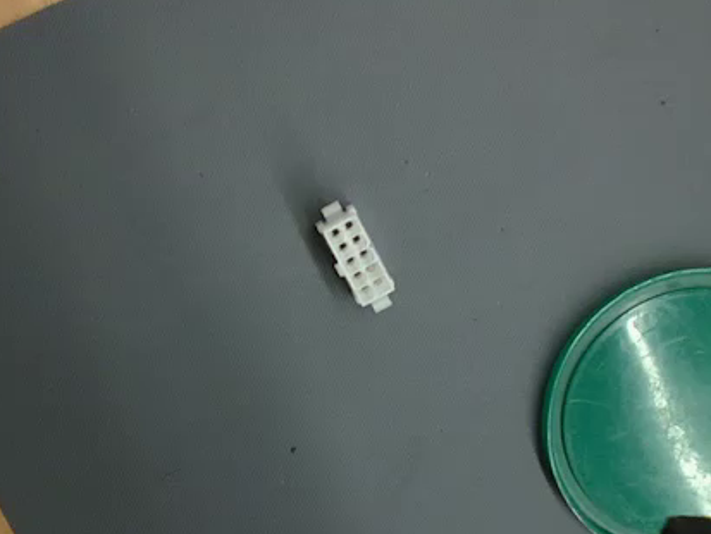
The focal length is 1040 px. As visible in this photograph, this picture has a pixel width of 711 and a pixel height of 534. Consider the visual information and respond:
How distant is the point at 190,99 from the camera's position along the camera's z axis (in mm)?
287

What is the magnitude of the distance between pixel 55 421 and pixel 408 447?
0.327 feet

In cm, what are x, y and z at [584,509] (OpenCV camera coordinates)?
(6.6, 7.0, 30.0)

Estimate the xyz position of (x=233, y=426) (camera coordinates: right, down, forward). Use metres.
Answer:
(-0.035, 0.045, 0.295)

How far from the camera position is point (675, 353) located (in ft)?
0.972

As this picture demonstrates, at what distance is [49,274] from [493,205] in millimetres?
124

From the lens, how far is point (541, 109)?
0.291m

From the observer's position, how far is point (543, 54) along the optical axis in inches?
11.41

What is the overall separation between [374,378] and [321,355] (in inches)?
0.65

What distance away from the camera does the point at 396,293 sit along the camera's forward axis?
293 mm

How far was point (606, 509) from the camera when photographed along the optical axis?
0.300 metres

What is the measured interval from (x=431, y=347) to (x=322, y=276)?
0.121 feet

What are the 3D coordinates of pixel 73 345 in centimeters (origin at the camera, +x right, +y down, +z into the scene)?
(-7.8, 2.2, 29.0)

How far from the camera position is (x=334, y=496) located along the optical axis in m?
0.298

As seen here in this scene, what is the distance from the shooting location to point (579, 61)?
11.43 inches

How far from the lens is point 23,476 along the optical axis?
0.959 feet

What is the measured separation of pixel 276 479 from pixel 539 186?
0.111 meters
